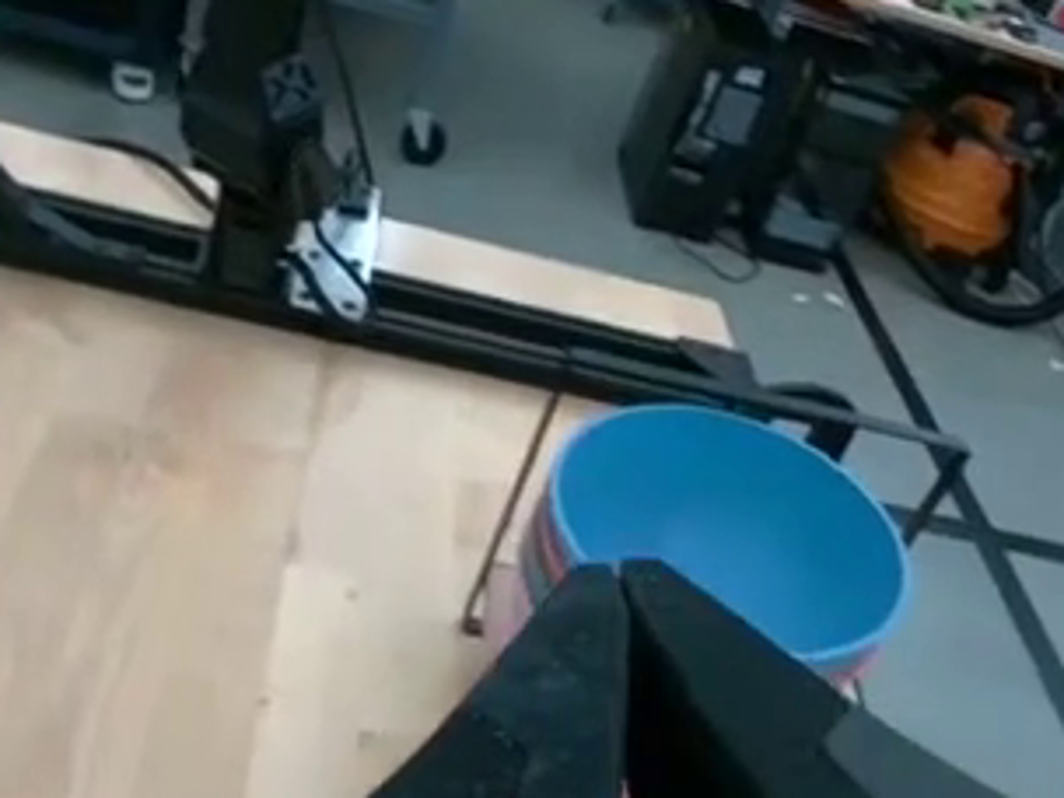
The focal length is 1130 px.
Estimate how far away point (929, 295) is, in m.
3.259
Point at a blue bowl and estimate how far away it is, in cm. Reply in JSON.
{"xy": [684, 488], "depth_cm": 51.8}
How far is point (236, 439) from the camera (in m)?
0.661
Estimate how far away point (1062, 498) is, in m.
2.566
